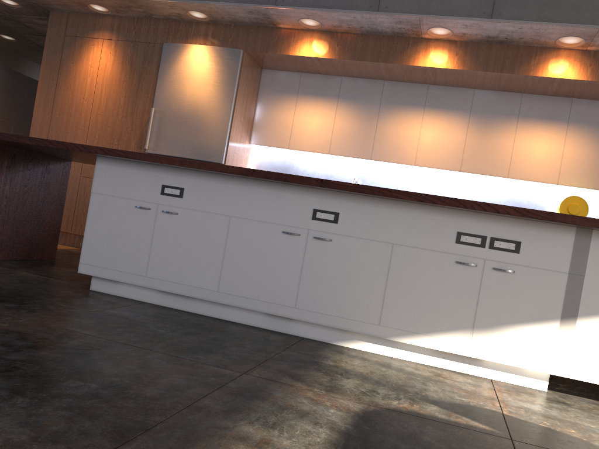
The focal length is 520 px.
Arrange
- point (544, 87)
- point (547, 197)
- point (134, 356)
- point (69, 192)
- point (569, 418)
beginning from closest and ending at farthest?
1. point (134, 356)
2. point (569, 418)
3. point (544, 87)
4. point (547, 197)
5. point (69, 192)

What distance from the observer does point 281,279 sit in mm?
3163

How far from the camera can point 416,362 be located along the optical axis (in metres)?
3.01

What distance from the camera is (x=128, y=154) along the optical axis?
10.9 ft

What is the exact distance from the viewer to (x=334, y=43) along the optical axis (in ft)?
17.5

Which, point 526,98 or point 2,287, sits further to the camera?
point 526,98

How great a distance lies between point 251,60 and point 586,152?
12.0ft

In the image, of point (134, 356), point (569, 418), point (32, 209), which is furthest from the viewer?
point (32, 209)

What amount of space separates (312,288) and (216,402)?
1.36m

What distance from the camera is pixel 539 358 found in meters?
2.80

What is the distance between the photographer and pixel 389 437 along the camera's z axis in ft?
5.81

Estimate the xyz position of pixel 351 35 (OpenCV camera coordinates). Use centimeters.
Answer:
(30, -205, 529)

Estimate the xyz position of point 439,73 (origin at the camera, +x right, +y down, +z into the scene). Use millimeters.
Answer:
(1193, -1639, 5243)

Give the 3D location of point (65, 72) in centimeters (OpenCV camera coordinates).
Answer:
(-301, -192, 609)

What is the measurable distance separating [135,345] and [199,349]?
0.29 meters

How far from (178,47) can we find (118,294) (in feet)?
10.8

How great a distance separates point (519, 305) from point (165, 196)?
2.26 metres

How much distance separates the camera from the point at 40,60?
7.75m

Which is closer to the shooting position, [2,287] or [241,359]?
[241,359]

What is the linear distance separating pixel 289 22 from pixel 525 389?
4157mm

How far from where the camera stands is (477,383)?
2746 millimetres

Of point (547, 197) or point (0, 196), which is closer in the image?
point (0, 196)

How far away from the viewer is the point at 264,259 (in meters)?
3.19
